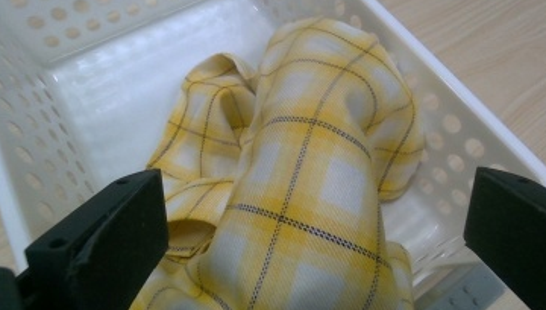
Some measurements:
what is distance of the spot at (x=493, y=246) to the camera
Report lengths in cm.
8 cm
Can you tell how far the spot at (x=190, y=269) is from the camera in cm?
11 cm
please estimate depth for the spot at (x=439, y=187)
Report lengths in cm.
17 cm
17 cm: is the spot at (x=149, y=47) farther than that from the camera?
yes
